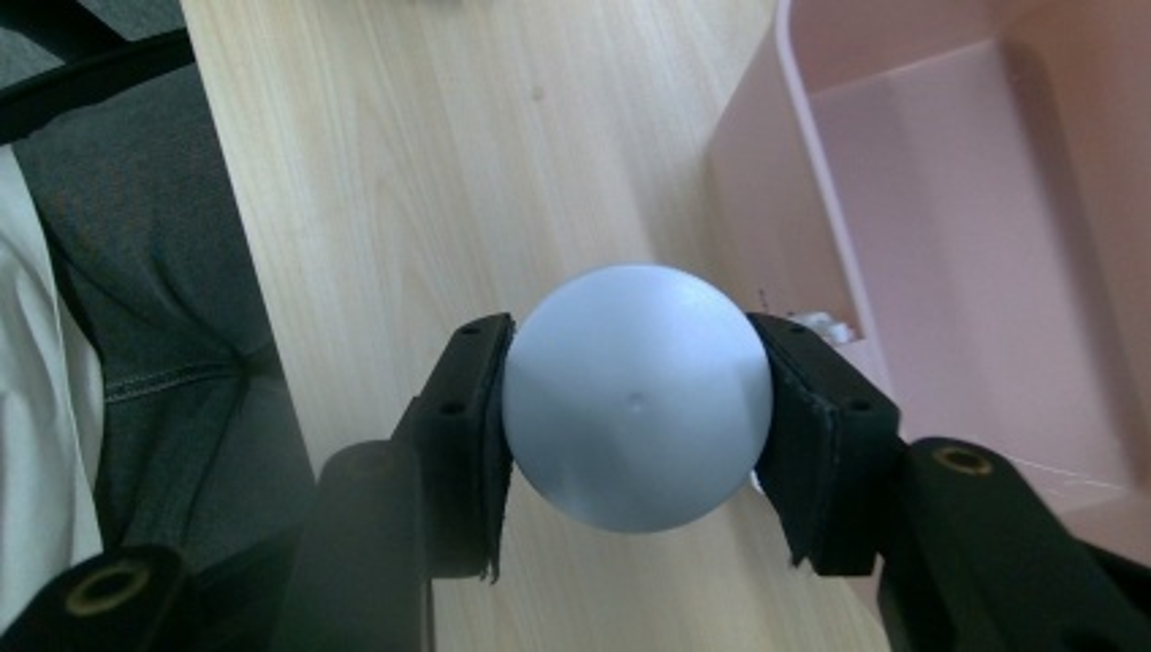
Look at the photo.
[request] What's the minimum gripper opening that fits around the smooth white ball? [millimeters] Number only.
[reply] 39
